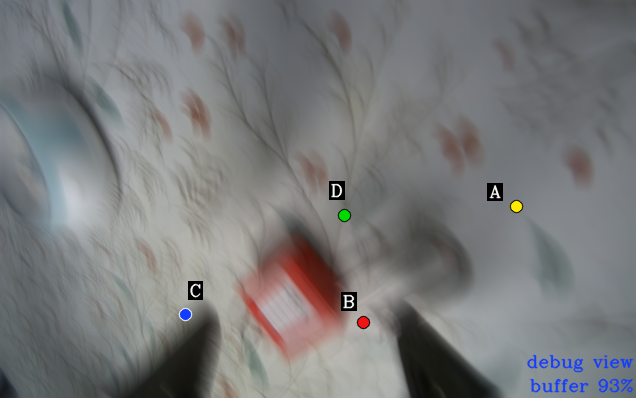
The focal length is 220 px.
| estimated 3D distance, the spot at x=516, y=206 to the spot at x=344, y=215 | 0.067 m |
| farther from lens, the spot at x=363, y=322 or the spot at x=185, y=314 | the spot at x=185, y=314 |
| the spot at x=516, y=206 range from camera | 0.085 m |
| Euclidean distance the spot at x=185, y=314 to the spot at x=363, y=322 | 0.151 m |
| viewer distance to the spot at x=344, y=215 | 0.113 m |
